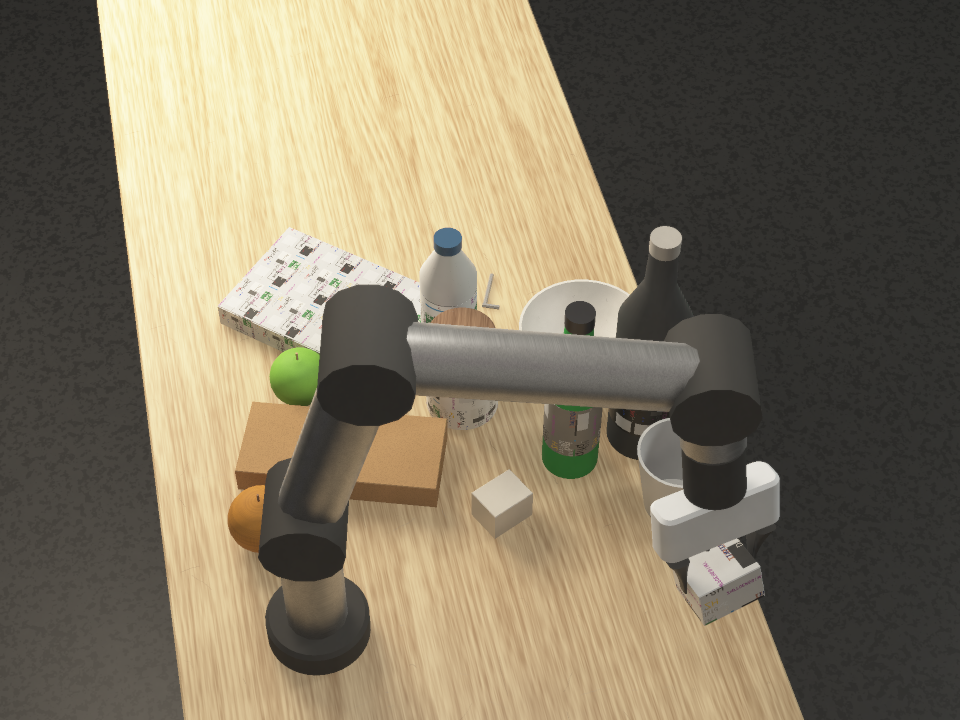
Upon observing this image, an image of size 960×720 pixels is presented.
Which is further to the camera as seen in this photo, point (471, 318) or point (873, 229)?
point (873, 229)

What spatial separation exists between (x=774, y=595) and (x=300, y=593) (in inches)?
51.45

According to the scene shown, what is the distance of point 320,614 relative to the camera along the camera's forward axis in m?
1.590

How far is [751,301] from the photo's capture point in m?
3.102

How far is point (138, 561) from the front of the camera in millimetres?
2730

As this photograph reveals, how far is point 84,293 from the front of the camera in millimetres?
3107

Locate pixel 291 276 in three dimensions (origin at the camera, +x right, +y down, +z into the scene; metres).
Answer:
(-0.216, -0.096, 1.938)

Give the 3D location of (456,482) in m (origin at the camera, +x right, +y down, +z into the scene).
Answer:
(-0.025, 0.129, 1.788)

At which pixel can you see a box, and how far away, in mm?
(722, 581), 1564 mm

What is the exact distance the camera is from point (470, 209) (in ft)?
6.731

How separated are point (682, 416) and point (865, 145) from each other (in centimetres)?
210.5

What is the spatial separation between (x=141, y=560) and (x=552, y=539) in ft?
3.861

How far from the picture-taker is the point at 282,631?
162.9 cm

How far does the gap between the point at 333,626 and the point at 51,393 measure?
1483 mm

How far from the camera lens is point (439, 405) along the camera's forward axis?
5.926ft

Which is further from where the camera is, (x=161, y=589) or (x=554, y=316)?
(x=161, y=589)

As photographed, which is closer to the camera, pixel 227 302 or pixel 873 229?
pixel 227 302

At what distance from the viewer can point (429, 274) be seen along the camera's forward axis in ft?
5.873
